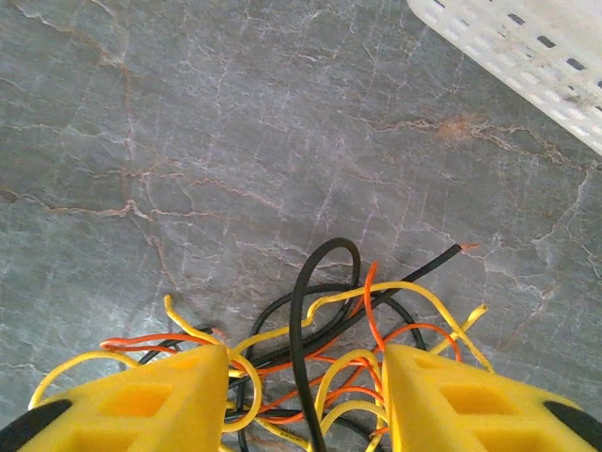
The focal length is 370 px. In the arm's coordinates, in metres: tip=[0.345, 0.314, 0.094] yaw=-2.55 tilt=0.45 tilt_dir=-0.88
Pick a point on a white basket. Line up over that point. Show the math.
White basket: at (540, 46)
Where the gripper would land: (313, 301)
Gap right in the image ≈ 0.065 m
Gap up in the image ≈ 0.085 m
Image right, in the arm's axes = (cos(yaw), sin(yaw)) = (cos(-2.55), sin(-2.55)) = (-0.830, -0.558)
Image up, in the arm's axes = (-sin(yaw), cos(yaw)) = (0.558, -0.830)
Move = gap right * image right + gap up * image up = 0.065 * (-0.830, -0.558) + 0.085 * (0.558, -0.830) = (-0.007, -0.107) m
New position = tip + move = (0.345, 0.314) + (-0.007, -0.107) = (0.338, 0.207) m
Length of the move = sqrt((-0.007)^2 + (-0.107)^2) = 0.107 m
Lined up already (within 0.02 m)? 0.107 >= 0.02, so no
